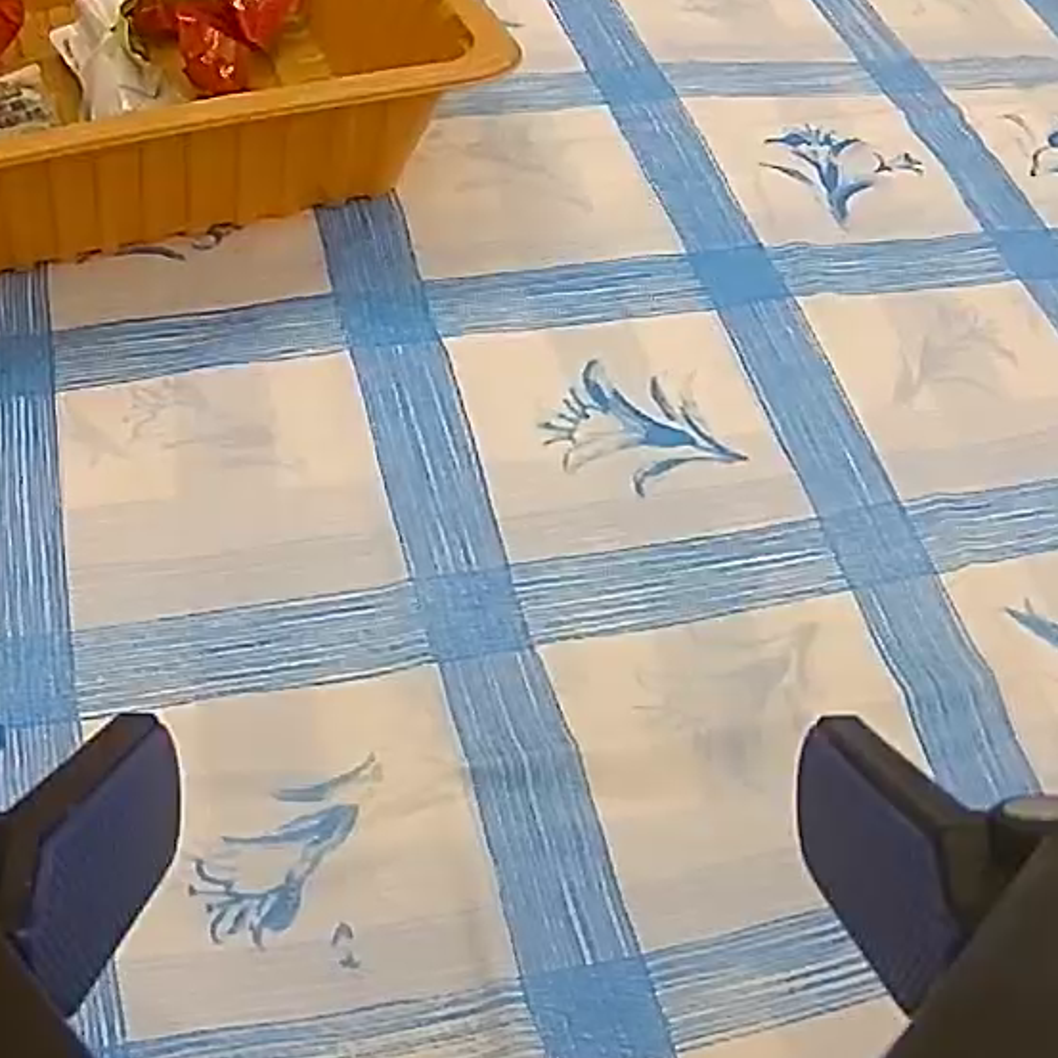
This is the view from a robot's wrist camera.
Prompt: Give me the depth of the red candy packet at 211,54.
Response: 501mm

